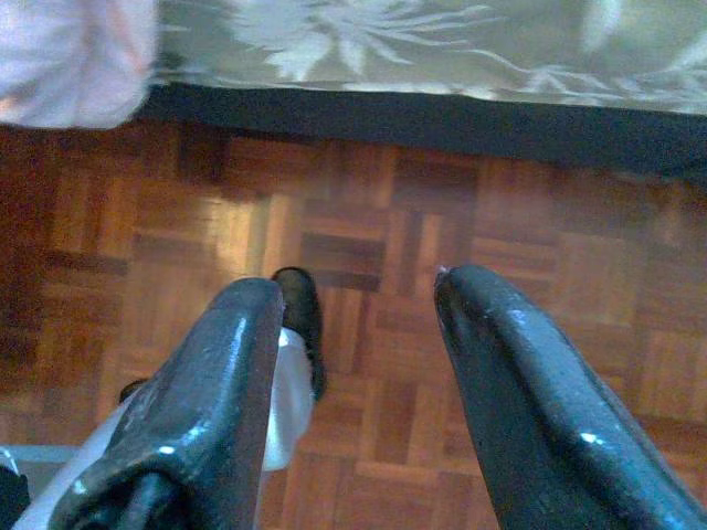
- Find the distance between the spot at pixel (225,338) and the camera. (in inches)
- Depth: 2.7 inches.
- distance camera the spot at pixel (208,368)
(in inches)
- About 2.5 inches.
- Say the depth of the spot at pixel (112,41). (in inches)
- Approximately 13.0 inches.
